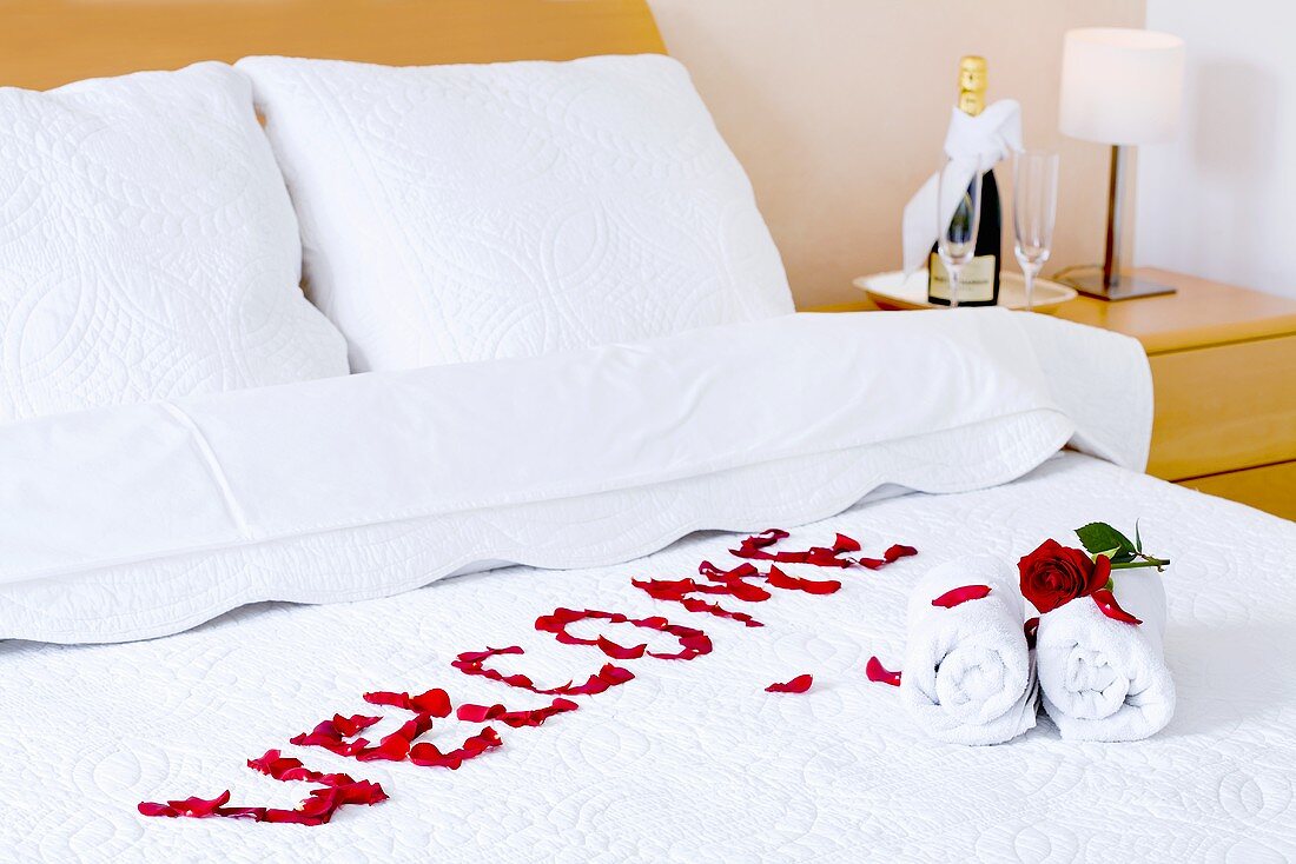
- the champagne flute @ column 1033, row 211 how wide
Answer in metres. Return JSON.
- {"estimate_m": 0.06}
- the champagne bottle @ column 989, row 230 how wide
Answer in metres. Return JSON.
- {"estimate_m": 0.09}
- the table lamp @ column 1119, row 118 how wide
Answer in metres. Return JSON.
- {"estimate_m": 0.16}
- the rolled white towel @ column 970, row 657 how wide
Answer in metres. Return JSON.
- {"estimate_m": 0.10}
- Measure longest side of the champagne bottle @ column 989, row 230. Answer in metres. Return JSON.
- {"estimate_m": 0.32}
